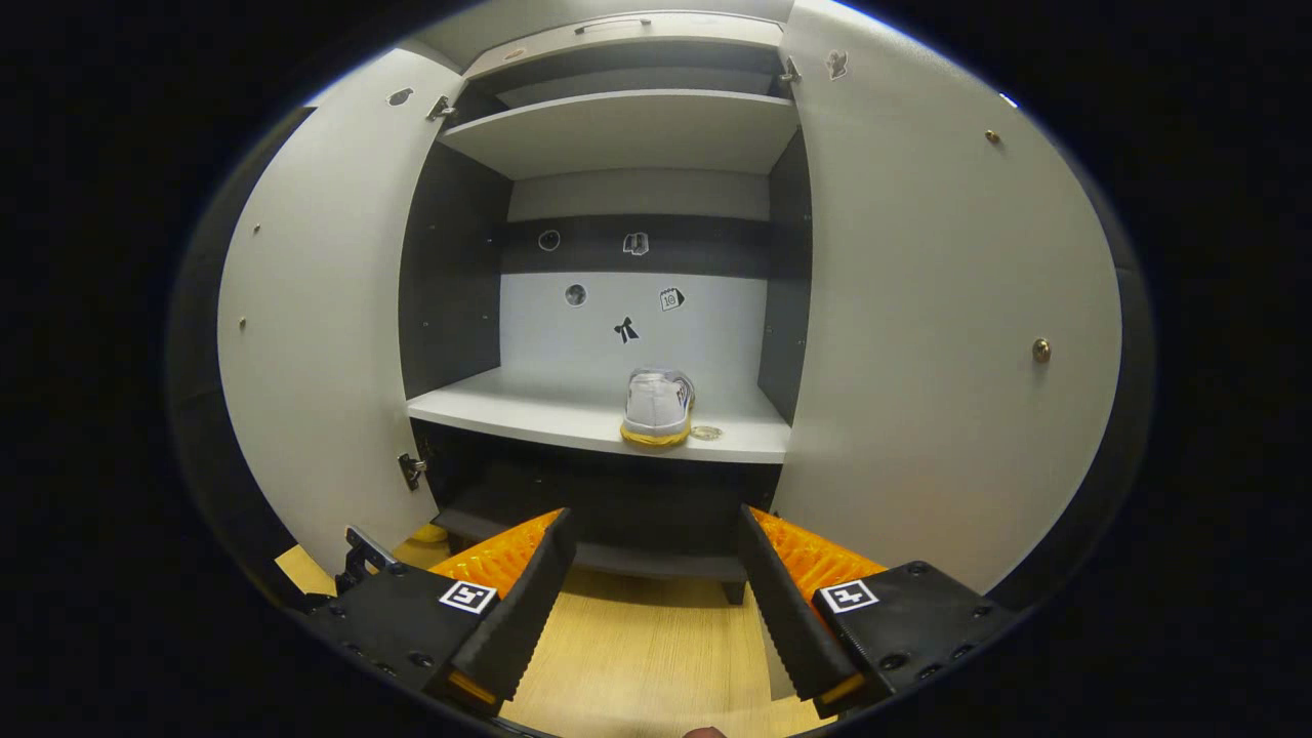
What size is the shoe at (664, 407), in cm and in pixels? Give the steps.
Physical size ~ 6.1 cm
Edges: (626, 403), (689, 411)
Size in the image = sqrt((689 - 626)**2 + (411 - 403)**2) = 64 px
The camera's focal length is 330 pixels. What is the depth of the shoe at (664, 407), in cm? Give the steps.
Depth = focal length * physical size / size in the image = 330 * 6.1 / 64 = 31.5 cm
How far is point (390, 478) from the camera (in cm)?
29.3
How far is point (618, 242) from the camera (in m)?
0.52
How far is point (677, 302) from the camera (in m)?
0.54
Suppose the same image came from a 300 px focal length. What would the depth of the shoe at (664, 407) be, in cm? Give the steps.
Depth = focal length * physical size / size in the image = 300 * 6.1 / 64 = 28.6 cm
